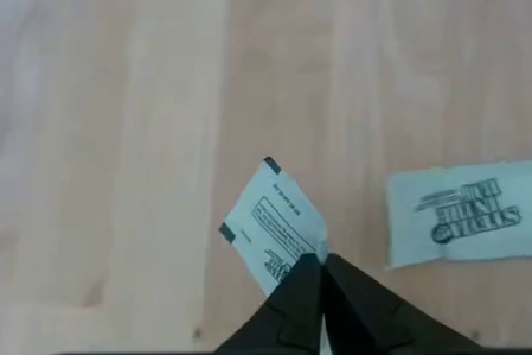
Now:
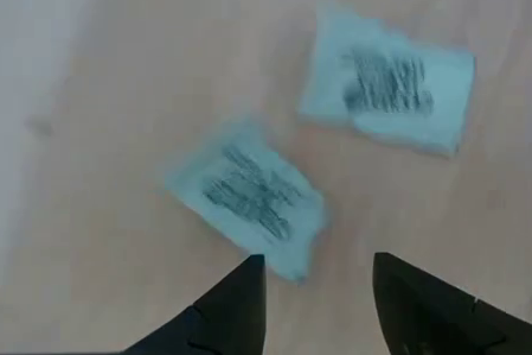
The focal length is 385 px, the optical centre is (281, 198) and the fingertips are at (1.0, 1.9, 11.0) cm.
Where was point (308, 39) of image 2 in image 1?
[381, 208]
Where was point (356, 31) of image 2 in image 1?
[421, 181]
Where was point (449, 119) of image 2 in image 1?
out of view
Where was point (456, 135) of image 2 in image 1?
out of view
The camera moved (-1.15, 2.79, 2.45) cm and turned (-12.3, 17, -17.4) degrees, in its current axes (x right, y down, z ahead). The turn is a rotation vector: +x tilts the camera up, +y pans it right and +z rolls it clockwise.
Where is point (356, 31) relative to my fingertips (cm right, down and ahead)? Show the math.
Match in image 1: (421, 181)
Lens distortion: small
Corrected for the turn = (421, 181) rotated by (12.3, -17, 17.4) degrees = (315, 125)
Parallax in y = 125 - 31 = 94 px
Pixels from centre = 125 - 198 = -73 px
Depth = (focal length · move down - pixels from centre · move ahead) / parallax = (385 · 2.79 - (-73) · 2.45) / 94 = (1074.15 - (-178.85)) / 94 = 1253 / 94 = 13.3 cm
Right of the camera = (x - centre x) · depth / focal length = (356 - 281) · 13.3 / 385 = 2.6 cm
Down from the camera = (y - centre y) · depth / focal length = (31 - 198) · 13.3 / 385 = -5.8 cm
From the fingertips = (right, down, depth) - fingertips = (2.6, -5.8, 13.3) - (1.0, 1.9, 11.0) = (1.6, -7.7, 2.3) cm
Between the fingers? no
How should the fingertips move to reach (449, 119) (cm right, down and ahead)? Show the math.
Match in image 1: out of view, so can't triangulate
Estimated depth ≈ 14.2 cm
Right of the camera = (x - centre x) · depth / focal length = (449 - 281) · 14.2 / 385 = 6.2 cm
Down from the camera = (y - centre y) · depth / focal length = (119 - 198) · 14.2 / 385 = -2.9 cm
From the fingertips = (right, down, depth) - fingertips = (6.2, -2.9, 14.2) - (1.0, 1.9, 11.0) = (5.2, -4.8, 3.2) cm
Between the fingers? no
